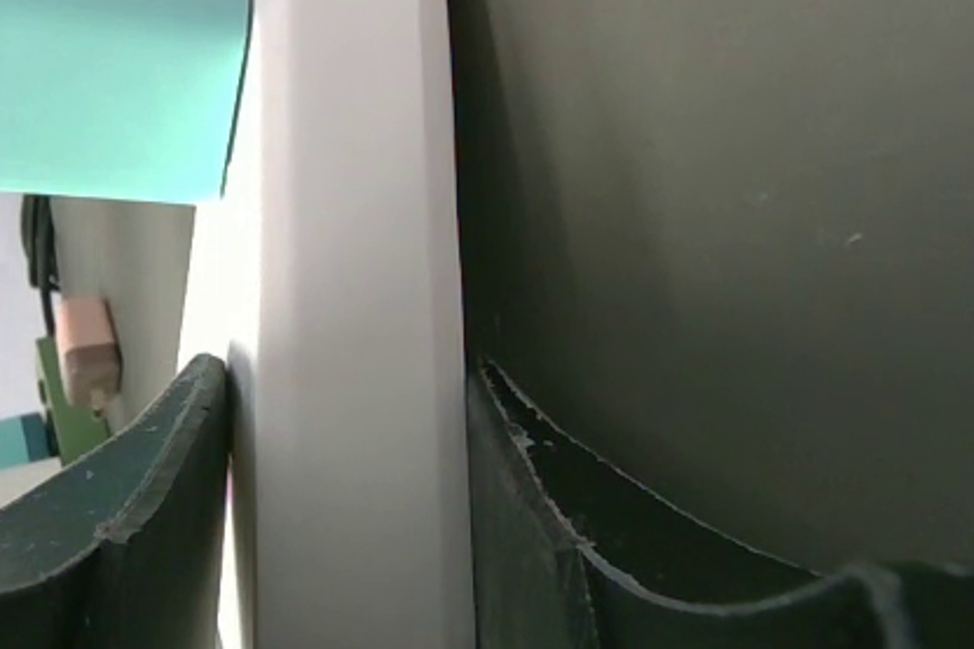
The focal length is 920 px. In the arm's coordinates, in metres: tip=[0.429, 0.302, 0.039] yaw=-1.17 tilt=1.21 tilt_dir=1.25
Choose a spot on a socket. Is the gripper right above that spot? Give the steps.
Socket: at (343, 120)
Going straight down, the gripper lands at: (490, 348)
Error right in the picture ≈ 0.009 m, ignoring height (the point only appears left of the landing spot because of the viewpoint)
Error up in the picture ≈ 0.041 m
Picture right, in the arm's axes = (cos(yaw), sin(yaw)) = (cos(-1.17), sin(-1.17)) = (0.390, -0.921)
Picture up, in the arm's axes = (-sin(yaw), cos(yaw)) = (0.921, 0.390)
Move = error right × picture right + error up × picture up = 0.009 × (0.390, -0.921) + 0.041 × (0.921, 0.390) = (0.041, 0.008) m
Goal = tip + move = (0.429, 0.302) + (0.041, 0.008) = (0.470, 0.310) m
Distance to move = √(0.041² + 0.008²) = 0.042 m
Lined up (within 0.02 m)? 0.042 ≥ 0.02, so no
